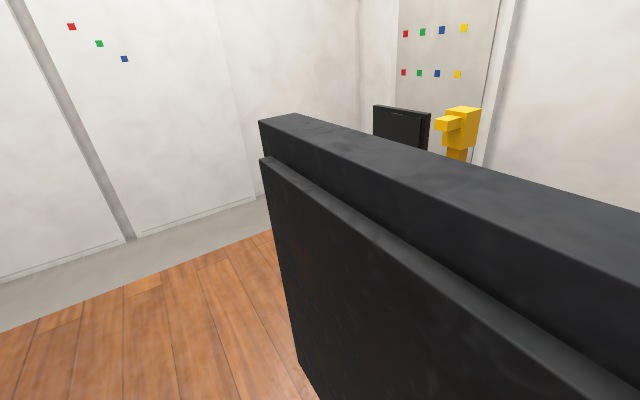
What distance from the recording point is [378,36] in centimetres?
324.1

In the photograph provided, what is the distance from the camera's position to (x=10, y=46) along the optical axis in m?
2.014

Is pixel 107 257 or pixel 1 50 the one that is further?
pixel 107 257

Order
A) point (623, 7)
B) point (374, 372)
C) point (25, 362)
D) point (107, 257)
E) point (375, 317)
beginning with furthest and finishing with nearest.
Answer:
point (107, 257) → point (623, 7) → point (25, 362) → point (374, 372) → point (375, 317)

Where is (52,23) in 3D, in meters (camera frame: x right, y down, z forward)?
(-1.956, -1.291, 2.079)

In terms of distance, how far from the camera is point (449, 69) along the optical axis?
254.4 cm

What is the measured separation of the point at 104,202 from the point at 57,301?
887mm

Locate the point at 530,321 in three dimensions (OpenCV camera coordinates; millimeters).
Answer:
(101, 58, 136)

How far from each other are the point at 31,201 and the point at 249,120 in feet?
6.649

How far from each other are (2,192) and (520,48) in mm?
4182

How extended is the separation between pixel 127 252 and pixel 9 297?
0.853 m

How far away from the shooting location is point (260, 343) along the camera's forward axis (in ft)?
2.996

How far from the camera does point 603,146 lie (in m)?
1.905

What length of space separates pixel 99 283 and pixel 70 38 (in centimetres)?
194.1

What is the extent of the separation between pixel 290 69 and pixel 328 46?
56.3 cm

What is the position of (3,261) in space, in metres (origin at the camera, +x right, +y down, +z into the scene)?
(-2.712, 0.527, 2.436)

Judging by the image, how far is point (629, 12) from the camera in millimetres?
1630

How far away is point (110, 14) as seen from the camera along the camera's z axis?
2221 mm

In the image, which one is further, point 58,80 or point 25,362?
point 58,80

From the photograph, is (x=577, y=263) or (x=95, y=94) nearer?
(x=577, y=263)

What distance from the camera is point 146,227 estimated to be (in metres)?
2.946

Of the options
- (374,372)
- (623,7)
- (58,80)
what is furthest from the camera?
(58,80)

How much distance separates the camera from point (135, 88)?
2.473 meters
